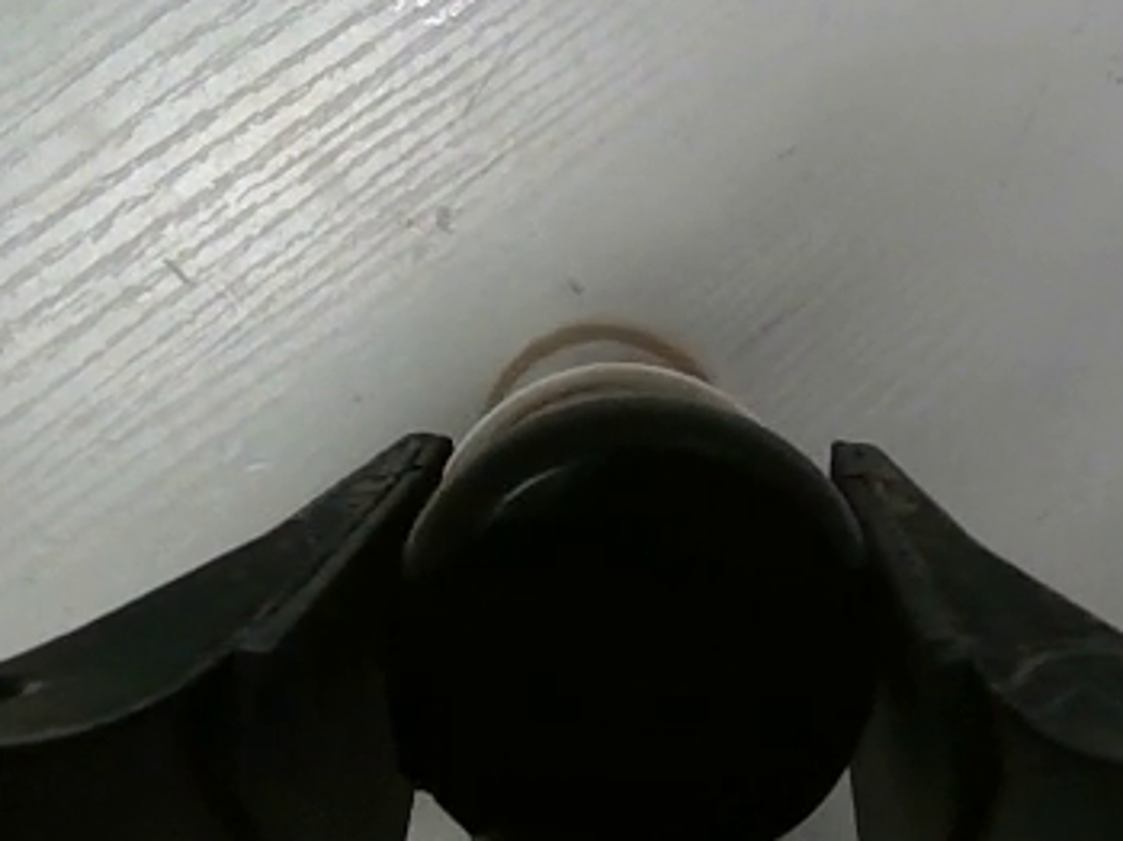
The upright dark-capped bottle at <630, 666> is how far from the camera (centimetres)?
It's 10.2 centimetres away.
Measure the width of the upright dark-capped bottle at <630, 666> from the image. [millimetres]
It measures about 41 millimetres.
